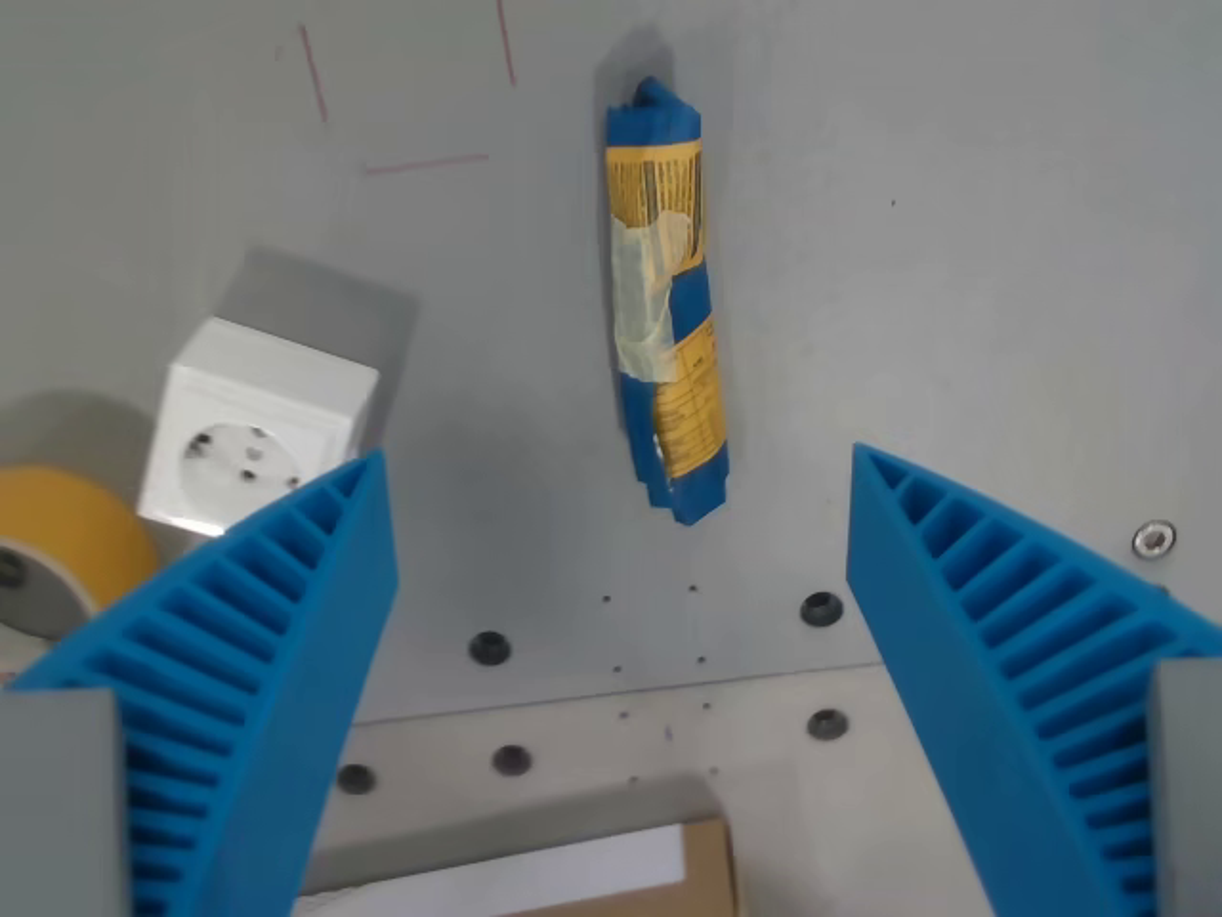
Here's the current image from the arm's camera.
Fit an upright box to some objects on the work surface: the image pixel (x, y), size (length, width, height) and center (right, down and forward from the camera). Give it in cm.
1. white power socket: [247, 417]; [6.5, 6.4, 5.0]; [-12.5, -0.7, 41.7] cm
2. blue yellow wrapped package: [674, 425]; [15.0, 3.5, 3.4]; [1.9, -5.2, 40.7] cm

